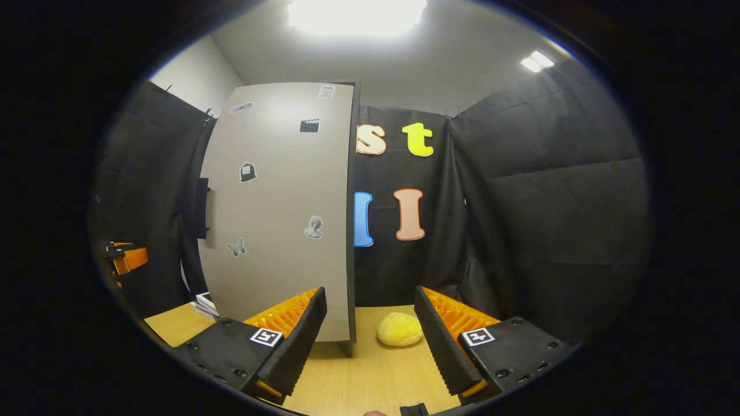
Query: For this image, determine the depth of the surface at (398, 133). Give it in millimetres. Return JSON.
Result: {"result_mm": 967}
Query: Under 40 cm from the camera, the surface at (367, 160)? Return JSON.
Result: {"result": false}
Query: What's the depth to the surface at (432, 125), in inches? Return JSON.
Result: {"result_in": 39.3}
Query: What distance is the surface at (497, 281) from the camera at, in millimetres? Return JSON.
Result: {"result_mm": 614}
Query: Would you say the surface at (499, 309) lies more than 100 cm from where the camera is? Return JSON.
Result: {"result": false}
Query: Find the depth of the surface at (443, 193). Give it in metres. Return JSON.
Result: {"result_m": 0.933}
